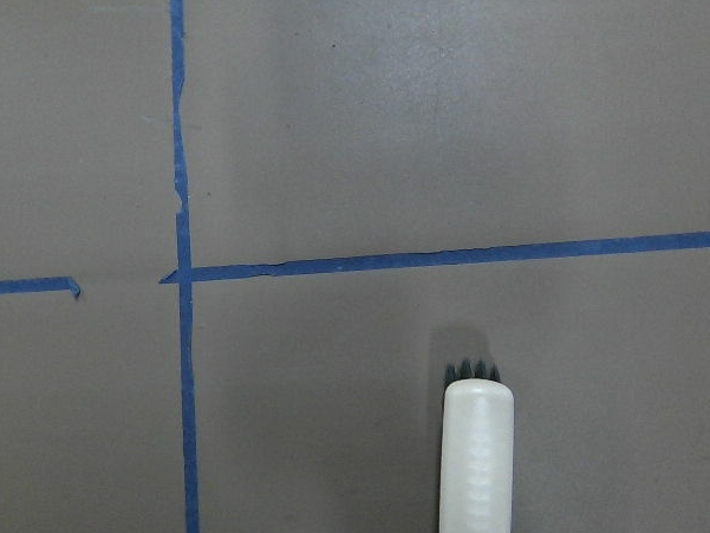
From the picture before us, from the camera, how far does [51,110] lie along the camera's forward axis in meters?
0.410

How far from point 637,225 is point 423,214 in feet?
0.457

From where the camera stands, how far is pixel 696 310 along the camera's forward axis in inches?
13.83

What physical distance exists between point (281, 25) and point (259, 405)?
0.891 ft

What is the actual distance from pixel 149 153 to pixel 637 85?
1.122 feet

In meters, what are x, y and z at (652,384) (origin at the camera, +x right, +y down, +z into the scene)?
(0.192, 0.076, 0.352)

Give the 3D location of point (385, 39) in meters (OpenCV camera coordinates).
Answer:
(0.022, -0.159, 0.383)

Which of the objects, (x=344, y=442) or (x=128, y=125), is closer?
(x=344, y=442)

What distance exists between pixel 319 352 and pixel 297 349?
0.053 ft

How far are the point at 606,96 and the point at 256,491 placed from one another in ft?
1.175

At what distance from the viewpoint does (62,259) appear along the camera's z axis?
40.4 centimetres

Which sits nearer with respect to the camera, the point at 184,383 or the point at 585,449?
the point at 585,449

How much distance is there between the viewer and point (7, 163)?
0.413 metres

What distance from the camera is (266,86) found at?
1.284 feet

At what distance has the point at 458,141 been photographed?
1.227 feet

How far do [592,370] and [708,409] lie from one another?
75 millimetres

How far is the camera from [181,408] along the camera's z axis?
0.388 meters

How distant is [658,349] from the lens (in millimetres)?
353

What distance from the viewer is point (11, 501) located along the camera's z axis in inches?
15.73

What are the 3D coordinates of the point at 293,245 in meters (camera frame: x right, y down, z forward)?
(-0.043, -0.015, 0.384)
